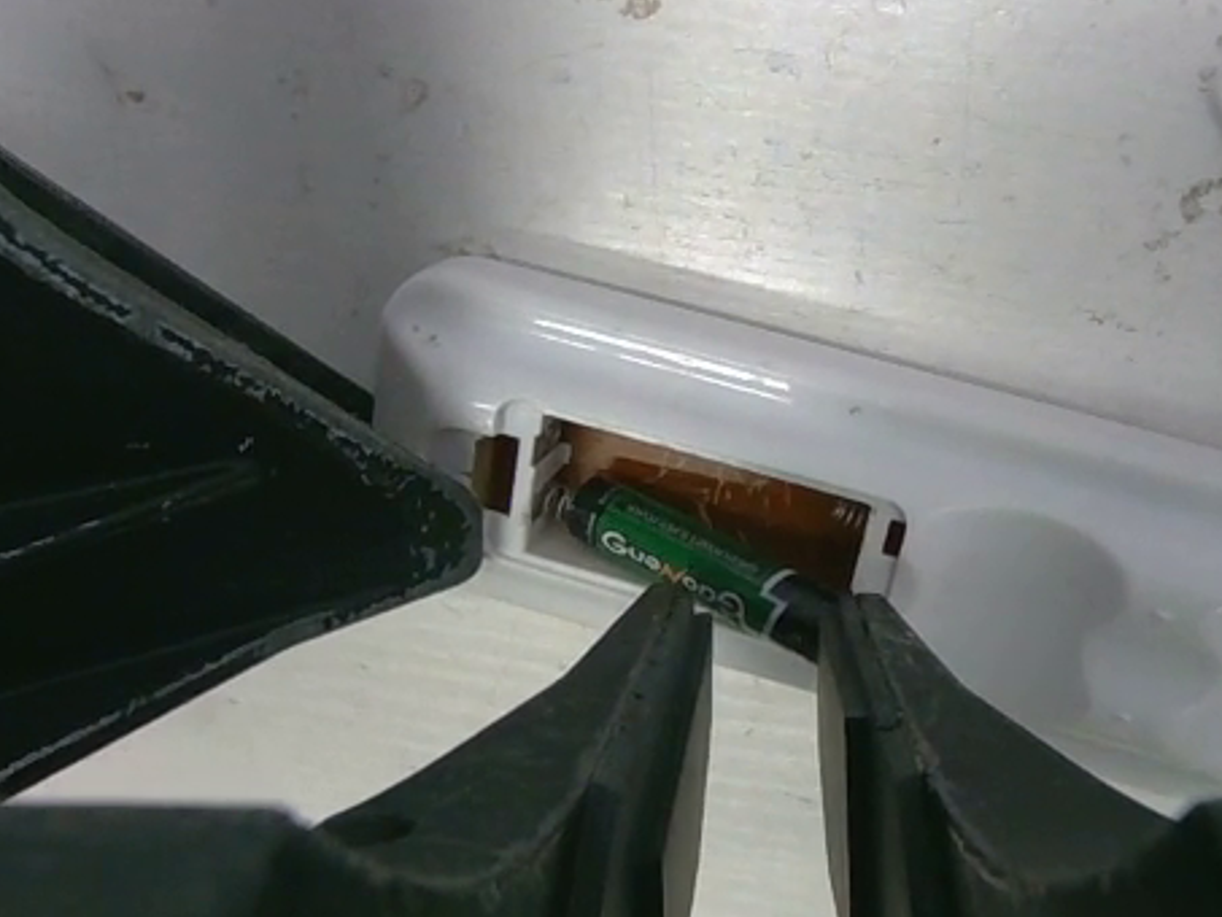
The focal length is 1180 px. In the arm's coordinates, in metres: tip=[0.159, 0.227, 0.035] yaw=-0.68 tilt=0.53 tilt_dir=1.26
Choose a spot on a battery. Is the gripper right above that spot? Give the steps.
Battery: pixel (621, 524)
Spot straight below the gripper: (769, 587)
Gap right in the picture ≈ -0.021 m
Gap up in the picture ≈ 0.006 m
Picture right, in the arm's axes = (cos(yaw), sin(yaw)) = (cos(-0.68), sin(-0.68)) = (0.778, -0.629)
Picture up, in the arm's axes = (-sin(yaw), cos(yaw)) = (0.629, 0.778)
Move = gap right × picture right + gap up × picture up = -0.021 × (0.778, -0.629) + 0.006 × (0.629, 0.778) = (-0.013, 0.018) m
New position = tip + move = (0.159, 0.227) + (-0.013, 0.018) = (0.146, 0.245) m
Length of the move = √((-0.013)² + 0.018²) = 0.022 m
Lined up (within 0.02 m)? 0.022 ≥ 0.02, so no
